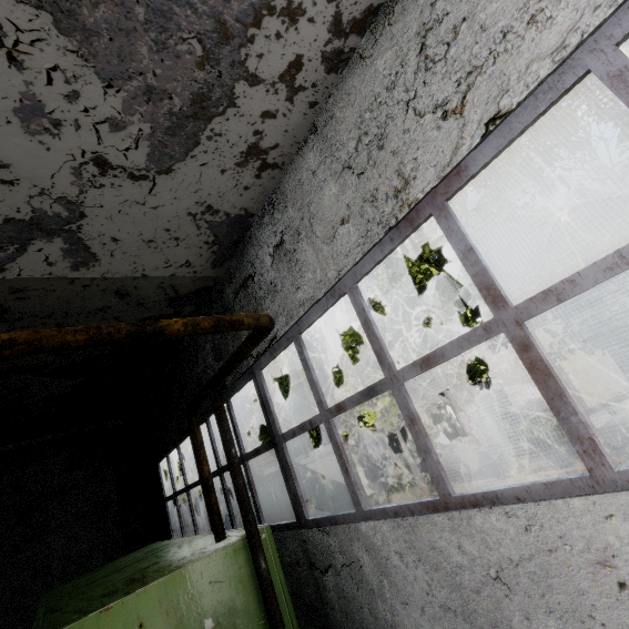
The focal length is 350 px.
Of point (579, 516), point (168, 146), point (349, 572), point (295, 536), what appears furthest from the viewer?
point (295, 536)

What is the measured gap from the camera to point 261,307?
18.0 feet

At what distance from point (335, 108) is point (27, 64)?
9.04 feet

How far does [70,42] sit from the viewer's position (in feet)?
8.90

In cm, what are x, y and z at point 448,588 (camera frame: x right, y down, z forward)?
(121, 246, 325)

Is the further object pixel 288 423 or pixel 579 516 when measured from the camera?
pixel 288 423

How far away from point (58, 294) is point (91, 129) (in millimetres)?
3009

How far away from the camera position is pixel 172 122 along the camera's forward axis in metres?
3.58

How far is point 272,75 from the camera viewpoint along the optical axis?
3.52 meters

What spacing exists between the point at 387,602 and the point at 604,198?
967 centimetres

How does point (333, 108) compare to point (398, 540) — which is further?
point (333, 108)

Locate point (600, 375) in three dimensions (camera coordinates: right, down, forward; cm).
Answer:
(1595, 336, 1990)

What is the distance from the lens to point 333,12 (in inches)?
126

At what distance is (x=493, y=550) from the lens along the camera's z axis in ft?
9.50

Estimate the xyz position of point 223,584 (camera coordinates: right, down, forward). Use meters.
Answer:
(-0.86, 2.53, 3.39)

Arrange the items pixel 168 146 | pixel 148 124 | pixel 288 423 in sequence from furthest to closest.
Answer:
pixel 288 423
pixel 168 146
pixel 148 124

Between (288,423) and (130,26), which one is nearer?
(130,26)

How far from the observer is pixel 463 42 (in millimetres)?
2735

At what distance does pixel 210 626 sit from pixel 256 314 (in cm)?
285

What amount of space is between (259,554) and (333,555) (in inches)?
68.2

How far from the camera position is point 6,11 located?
2.43 meters

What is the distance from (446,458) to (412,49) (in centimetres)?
2066

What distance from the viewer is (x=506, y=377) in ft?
81.5
